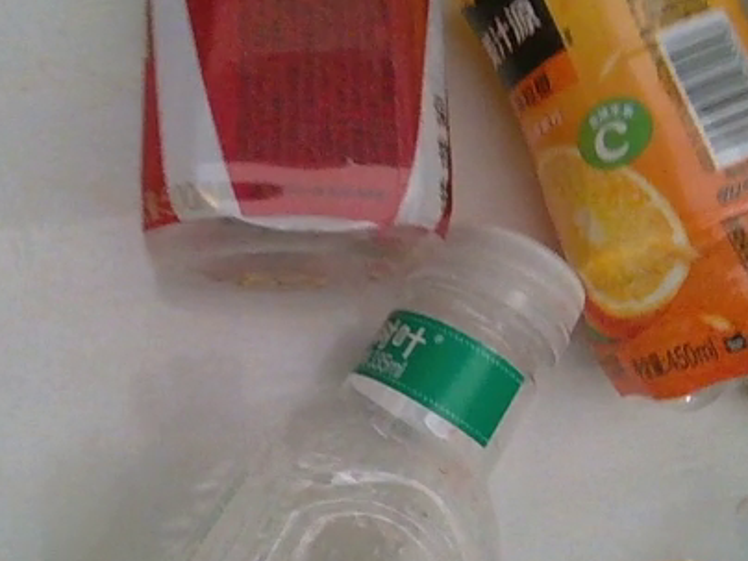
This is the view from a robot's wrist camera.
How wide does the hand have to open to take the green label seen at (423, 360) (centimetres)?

1.8 cm

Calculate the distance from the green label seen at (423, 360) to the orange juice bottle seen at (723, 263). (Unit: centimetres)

6.8 cm

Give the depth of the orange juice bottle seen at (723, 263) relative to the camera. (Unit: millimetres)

157 mm

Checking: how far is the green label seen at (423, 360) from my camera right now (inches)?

6.4 in

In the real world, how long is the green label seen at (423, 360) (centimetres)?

3.3 cm

